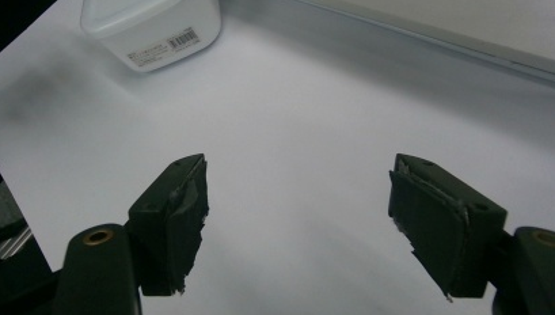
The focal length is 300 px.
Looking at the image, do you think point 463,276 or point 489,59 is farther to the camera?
point 489,59

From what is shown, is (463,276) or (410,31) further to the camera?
(410,31)

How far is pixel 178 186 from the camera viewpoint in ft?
0.256

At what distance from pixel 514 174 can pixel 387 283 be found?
91 millimetres

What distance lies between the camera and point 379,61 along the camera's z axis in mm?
217

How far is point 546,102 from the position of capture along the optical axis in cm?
17.2

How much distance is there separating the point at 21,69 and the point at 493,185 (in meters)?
0.513

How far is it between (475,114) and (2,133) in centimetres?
45.8

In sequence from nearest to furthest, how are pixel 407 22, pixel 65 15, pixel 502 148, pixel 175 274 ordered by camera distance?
pixel 175 274 → pixel 502 148 → pixel 407 22 → pixel 65 15

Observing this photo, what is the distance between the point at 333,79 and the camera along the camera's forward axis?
22.3 cm

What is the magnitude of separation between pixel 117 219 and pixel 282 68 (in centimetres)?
18.0

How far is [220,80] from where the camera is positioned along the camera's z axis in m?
0.257

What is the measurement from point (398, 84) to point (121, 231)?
19.5 centimetres

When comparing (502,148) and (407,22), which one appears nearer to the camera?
(502,148)

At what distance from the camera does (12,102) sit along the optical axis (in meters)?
0.347

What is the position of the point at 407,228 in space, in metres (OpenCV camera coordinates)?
(0.041, 0.023, 0.094)

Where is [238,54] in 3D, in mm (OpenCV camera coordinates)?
(-35, -92, 264)

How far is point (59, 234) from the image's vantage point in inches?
9.61

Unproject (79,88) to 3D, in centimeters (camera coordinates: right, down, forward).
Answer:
(-21.7, -7.5, 31.7)

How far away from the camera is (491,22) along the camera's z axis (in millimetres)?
188

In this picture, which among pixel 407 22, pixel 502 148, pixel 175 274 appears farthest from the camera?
pixel 407 22

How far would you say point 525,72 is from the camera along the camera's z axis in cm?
18.1

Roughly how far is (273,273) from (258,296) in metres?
0.016
